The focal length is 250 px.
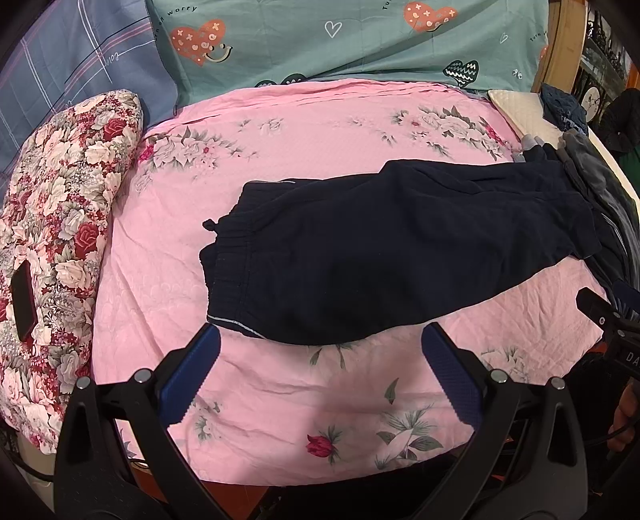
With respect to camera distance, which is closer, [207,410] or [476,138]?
[207,410]

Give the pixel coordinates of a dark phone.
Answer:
[23, 303]

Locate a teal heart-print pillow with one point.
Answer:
(340, 36)

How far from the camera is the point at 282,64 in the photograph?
1.629 ft

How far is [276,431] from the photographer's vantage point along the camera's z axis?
0.210 m

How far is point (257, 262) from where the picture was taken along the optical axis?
0.292m

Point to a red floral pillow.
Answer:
(52,239)

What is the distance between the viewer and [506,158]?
429 mm

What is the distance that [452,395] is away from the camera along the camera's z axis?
0.076 m

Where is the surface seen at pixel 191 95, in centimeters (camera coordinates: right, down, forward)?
(-37.2, -46.5, 53.3)

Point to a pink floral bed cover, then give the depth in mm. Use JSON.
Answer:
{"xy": [303, 144], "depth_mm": 438}

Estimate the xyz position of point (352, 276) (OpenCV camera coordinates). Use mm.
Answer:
(38, 25, 286)

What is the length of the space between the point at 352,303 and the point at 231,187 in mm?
282

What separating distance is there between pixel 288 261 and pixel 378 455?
24.9cm

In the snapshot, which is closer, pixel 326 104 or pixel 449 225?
pixel 449 225

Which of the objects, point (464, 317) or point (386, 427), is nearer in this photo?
point (386, 427)

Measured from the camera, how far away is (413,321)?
263mm

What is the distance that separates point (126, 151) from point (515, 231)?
0.800 metres

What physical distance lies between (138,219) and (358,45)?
2.128 ft

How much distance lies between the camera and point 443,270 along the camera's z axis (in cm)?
28.6

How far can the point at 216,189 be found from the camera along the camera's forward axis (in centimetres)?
39.7
